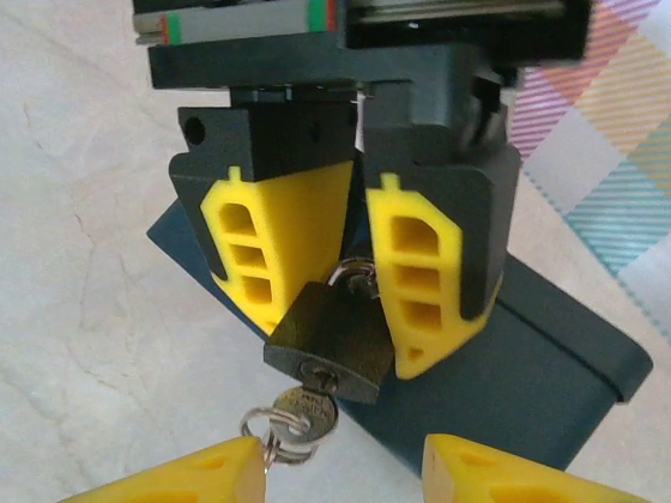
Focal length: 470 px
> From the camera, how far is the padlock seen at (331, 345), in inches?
4.6
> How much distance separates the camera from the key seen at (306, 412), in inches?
4.5
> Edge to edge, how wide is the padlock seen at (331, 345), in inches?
1.2
